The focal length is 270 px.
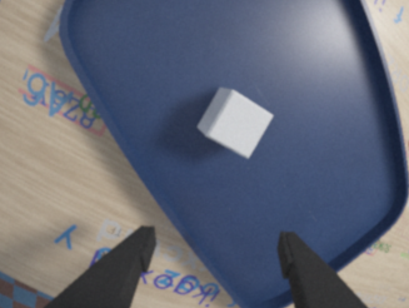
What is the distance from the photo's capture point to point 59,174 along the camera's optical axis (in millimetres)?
139

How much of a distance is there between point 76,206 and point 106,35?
0.10m

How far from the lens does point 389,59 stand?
0.16m

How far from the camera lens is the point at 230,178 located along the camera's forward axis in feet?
0.52

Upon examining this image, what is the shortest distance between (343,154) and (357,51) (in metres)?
0.07

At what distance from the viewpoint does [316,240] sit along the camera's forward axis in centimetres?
18.7

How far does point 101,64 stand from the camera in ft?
0.41

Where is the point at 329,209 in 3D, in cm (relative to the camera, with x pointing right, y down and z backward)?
(9.1, 4.2, -18.1)

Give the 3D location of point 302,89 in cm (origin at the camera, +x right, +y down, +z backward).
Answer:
(5.8, -3.8, -15.0)

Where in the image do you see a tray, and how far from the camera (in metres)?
(265, 44), 0.139 metres

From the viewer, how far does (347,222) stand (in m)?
0.19

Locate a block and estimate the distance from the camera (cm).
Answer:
(234, 122), 12.2 cm

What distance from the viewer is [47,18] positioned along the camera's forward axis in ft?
0.37

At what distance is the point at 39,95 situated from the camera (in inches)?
4.92
